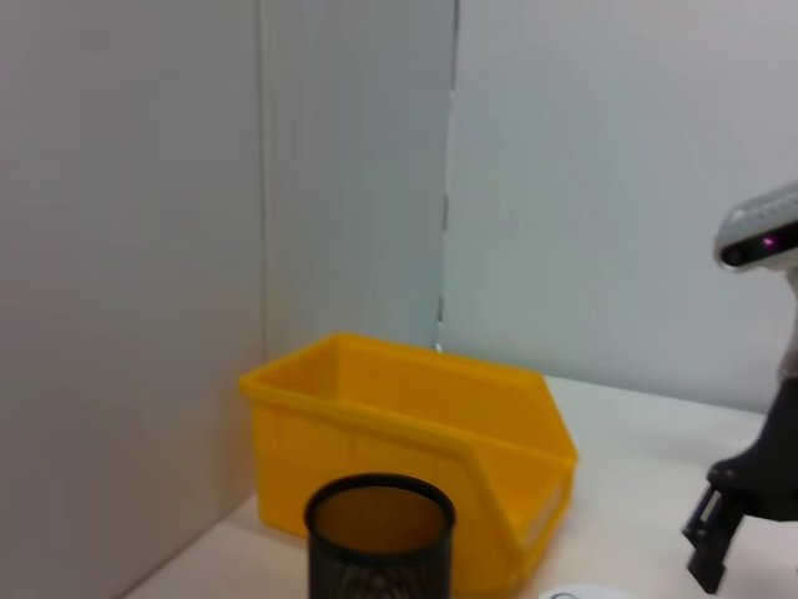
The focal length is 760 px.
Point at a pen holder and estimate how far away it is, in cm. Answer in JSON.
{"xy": [380, 537], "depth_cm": 45.9}
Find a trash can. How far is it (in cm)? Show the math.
Position in the image: (380, 568)
Endpoints: (309, 536), (450, 536)
Apparent span = 450 - 309 = 141 px
Real span ≈ 7.2 cm
Distance from the camera = focal length * real span / apparent span = 760 * 7.2 / 141 = 38.8 cm
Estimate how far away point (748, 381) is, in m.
0.84
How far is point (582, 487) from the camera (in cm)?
66.2
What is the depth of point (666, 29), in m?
0.80
